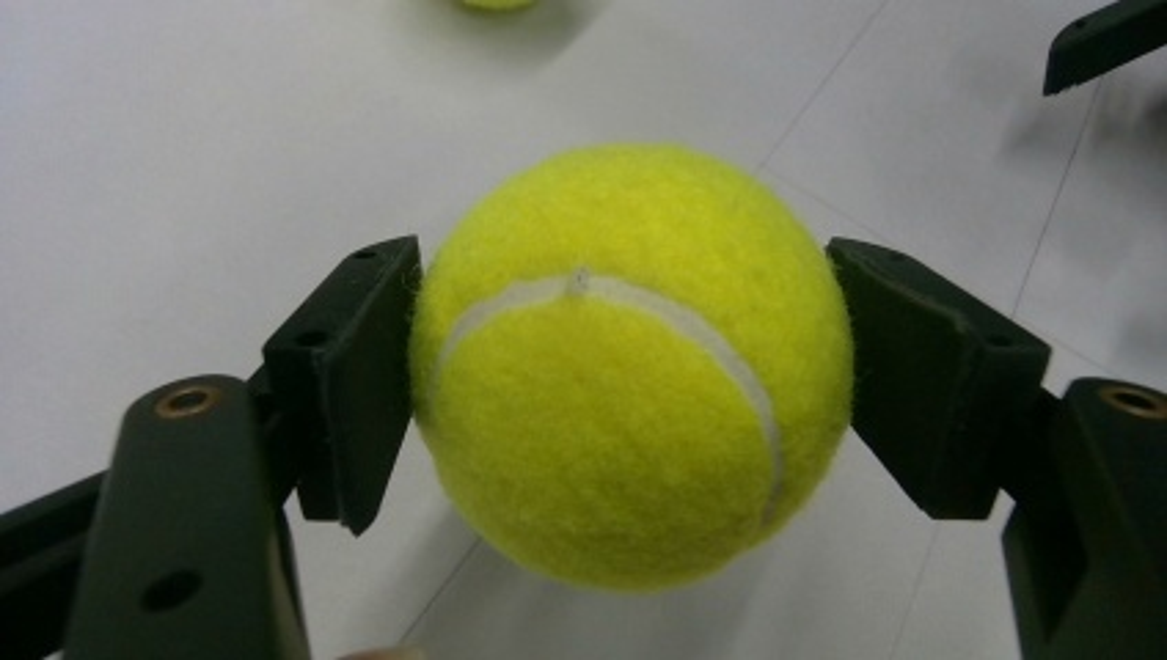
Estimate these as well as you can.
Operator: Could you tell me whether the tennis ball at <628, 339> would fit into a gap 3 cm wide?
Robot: No
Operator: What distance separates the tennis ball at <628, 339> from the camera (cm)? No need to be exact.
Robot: 7 cm or so.
